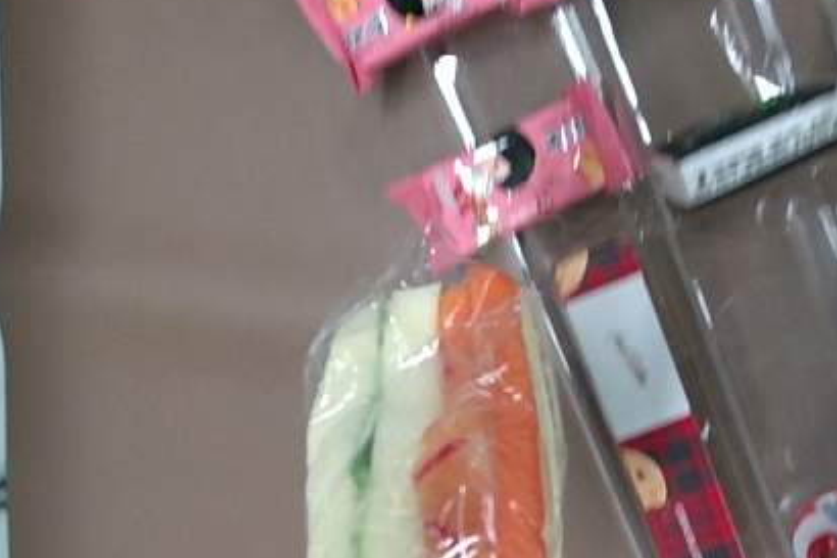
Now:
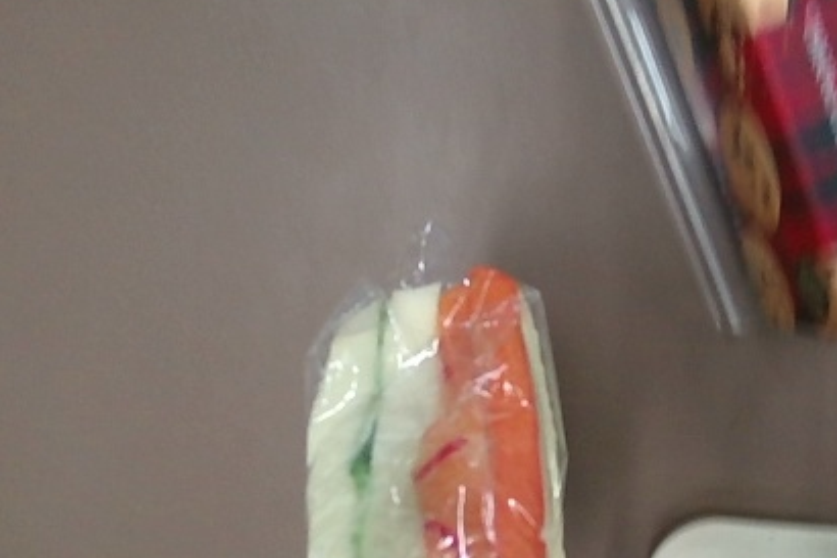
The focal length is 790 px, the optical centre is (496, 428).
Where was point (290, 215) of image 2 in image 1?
hidden
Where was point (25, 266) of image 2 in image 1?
[179, 538]
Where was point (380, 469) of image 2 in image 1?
moved
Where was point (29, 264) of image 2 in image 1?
[182, 537]
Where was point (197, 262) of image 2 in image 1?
[295, 541]
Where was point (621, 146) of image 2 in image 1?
[585, 480]
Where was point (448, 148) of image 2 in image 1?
hidden
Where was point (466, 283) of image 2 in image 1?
moved
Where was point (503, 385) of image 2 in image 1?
moved
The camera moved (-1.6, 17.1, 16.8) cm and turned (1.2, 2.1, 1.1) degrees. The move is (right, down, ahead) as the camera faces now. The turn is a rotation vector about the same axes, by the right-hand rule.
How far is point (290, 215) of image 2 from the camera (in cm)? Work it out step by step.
Match in image 1: hidden, so can't triangulate
Estimated depth ≈ 36.5 cm
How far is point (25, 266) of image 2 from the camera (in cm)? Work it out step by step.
Match in image 1: (179, 538)
Lens distortion: small
With the camera's turn undone = (179, 538) rotated by (-1.2, -2.1, -1.1) degrees = (146, 563)
Parallax in y = 563 - 266 = 297 px
Pixels from centre = 563 - 428 = 135 px
Depth = (focal length · move down - pixels from centre · move ahead) / parallax = (790 · 17.1 - 135 · 16.8) / 297 = (13509 - 2268) / 297 = 11241 / 297 = 37.8 cm
